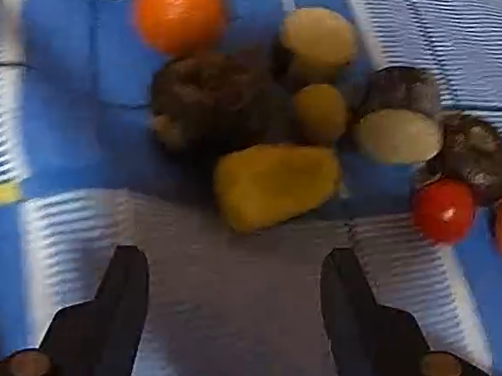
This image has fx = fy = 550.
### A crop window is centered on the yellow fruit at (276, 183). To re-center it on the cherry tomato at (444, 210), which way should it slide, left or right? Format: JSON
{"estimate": "right"}

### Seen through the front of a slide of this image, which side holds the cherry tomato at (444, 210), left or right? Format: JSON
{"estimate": "right"}

